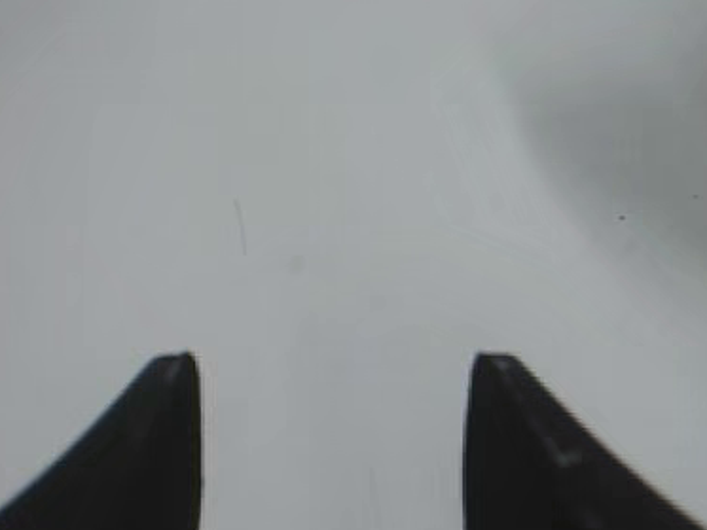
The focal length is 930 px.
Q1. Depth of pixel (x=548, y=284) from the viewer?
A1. About 446 mm.

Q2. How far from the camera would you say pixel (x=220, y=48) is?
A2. About 575 mm.

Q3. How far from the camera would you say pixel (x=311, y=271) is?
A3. About 458 mm.

